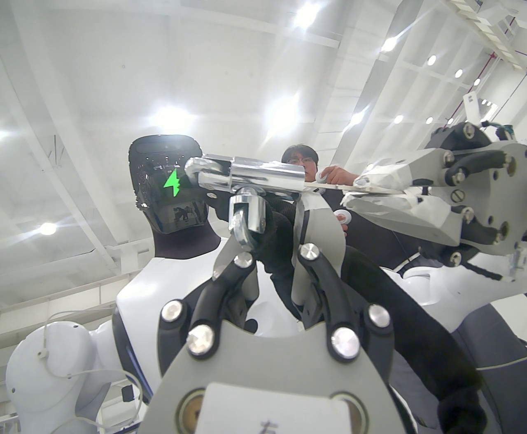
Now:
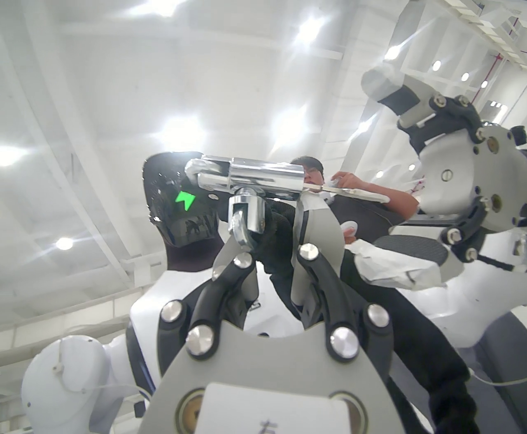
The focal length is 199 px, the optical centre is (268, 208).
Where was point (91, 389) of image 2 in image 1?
[77, 375]
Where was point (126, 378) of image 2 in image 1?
[112, 363]
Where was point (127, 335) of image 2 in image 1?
[114, 321]
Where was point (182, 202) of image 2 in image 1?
[170, 187]
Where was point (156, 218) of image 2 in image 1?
[143, 204]
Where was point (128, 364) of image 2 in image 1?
[115, 350]
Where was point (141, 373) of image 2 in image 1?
[128, 358]
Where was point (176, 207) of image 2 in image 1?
[164, 193]
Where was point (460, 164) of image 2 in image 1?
moved
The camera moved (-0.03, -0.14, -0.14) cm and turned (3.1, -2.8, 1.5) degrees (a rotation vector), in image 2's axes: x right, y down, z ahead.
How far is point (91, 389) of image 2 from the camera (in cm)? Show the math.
Match in image 1: (77, 375)
Lens distortion: too large to triangulate
Depth by eye ~ 23.3 cm
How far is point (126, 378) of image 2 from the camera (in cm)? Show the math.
Match in image 1: (112, 363)
Lens distortion: too large to triangulate
Depth by eye ~ 26.1 cm
